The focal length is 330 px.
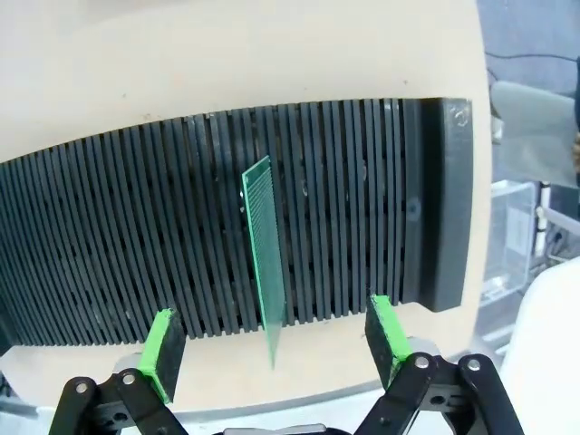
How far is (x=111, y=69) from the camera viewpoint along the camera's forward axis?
0.208 metres

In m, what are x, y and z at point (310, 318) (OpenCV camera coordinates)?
(0.016, 0.080, 0.271)

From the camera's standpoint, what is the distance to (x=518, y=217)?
1.365 metres

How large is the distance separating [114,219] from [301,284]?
0.155 meters

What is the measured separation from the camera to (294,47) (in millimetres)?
226

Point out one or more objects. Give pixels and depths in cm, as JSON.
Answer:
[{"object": "ribbed rack", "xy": [110, 235], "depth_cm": 22.6}]

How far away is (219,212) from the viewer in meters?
0.237

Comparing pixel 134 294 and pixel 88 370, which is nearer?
pixel 134 294

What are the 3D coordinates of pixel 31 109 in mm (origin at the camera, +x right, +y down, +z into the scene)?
(-220, -97, 202)

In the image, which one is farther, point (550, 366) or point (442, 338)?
point (550, 366)

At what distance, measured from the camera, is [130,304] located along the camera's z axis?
24.6 cm

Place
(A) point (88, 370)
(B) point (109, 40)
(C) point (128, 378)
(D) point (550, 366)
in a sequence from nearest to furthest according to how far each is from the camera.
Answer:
(C) point (128, 378)
(B) point (109, 40)
(A) point (88, 370)
(D) point (550, 366)

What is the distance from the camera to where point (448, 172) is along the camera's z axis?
0.746ft

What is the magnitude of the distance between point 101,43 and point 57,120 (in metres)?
0.071

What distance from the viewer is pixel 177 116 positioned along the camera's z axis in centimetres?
22.9

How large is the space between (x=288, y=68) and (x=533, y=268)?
1.854 metres

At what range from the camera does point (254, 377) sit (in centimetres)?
30.9

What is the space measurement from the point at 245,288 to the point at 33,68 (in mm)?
264
